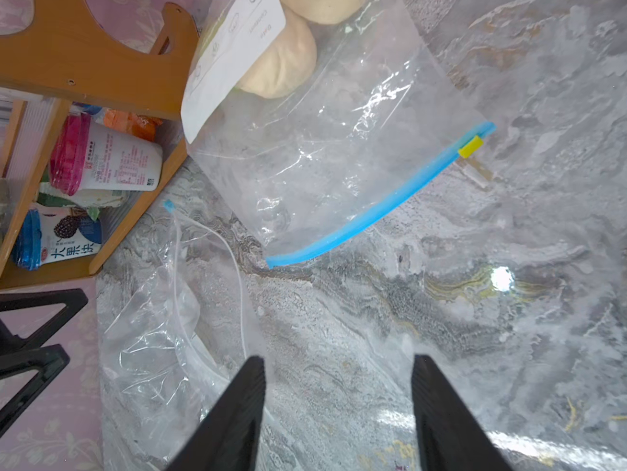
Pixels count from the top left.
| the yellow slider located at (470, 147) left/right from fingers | Right: 91 millimeters |
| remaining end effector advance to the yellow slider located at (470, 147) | 150 millimeters |
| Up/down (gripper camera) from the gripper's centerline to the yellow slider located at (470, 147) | Up |
